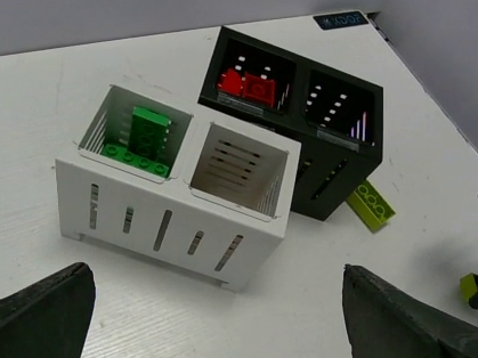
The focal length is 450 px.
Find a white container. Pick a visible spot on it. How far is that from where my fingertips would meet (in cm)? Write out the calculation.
Where the fingertips would meet: pixel (216, 274), depth: about 14.9 cm
White container: pixel (211, 219), depth: about 36.2 cm
Forward = object depth - fingertip depth = 36.2 - 14.9 = 21.3 cm
Right of the fingertips: about -1.1 cm
Down from the fingertips: about -2.1 cm
Distance = sqrt(forward^2 + right^2 + down^2) = sqrt(21.3^2 + (-1.1)^2 + (-2.1)^2) = 21.4 cm
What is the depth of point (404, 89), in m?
0.716
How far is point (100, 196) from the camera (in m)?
0.368
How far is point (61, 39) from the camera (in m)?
0.548
